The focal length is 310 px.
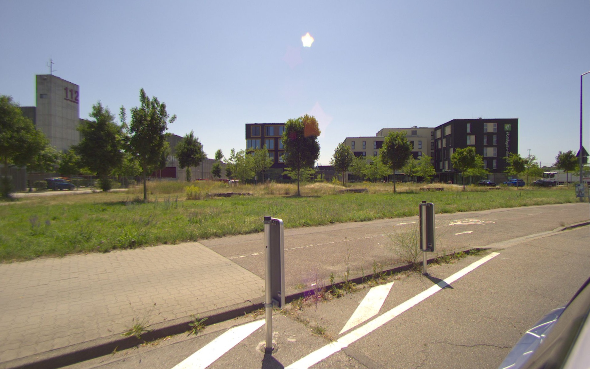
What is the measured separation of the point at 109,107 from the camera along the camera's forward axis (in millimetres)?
33279

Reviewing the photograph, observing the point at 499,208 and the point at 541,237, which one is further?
the point at 499,208

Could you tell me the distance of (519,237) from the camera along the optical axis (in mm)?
7830

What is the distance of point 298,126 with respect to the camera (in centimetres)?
2641

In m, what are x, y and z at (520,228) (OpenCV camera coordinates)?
(6.82, 1.36, 9.09)

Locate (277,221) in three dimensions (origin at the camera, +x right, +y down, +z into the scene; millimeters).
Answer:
(-394, 1078, 8485)

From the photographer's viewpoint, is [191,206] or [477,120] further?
[477,120]

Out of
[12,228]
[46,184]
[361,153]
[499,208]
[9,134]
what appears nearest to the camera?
[12,228]

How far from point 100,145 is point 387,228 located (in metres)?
34.1

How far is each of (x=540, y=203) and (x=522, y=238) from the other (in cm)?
1292

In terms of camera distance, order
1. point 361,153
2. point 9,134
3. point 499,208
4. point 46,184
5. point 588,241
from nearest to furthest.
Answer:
1. point 588,241
2. point 499,208
3. point 9,134
4. point 46,184
5. point 361,153

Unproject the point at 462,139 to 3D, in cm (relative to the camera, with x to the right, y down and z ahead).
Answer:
(4361, -1010, 7734)

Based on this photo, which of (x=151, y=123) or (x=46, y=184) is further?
(x=46, y=184)

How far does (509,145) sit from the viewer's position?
250 ft

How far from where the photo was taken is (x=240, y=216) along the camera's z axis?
33.0ft

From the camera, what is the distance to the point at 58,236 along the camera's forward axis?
21.3ft

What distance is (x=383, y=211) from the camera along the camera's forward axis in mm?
11348

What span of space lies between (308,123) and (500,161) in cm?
7173

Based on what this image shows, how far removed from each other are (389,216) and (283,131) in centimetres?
1806

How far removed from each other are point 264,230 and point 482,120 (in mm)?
85964

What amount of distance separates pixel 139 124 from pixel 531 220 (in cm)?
2017

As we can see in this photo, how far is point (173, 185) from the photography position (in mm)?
29652

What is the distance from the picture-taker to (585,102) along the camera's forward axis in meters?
20.3
